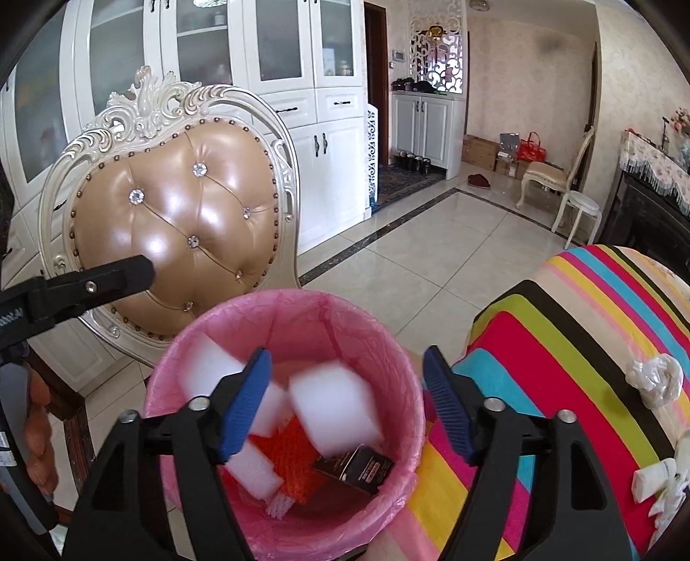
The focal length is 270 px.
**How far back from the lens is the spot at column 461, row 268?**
1.543 m or so.

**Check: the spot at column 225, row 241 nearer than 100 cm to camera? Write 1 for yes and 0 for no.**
1

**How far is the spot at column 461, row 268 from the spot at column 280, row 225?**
Roughly 1.296 m.

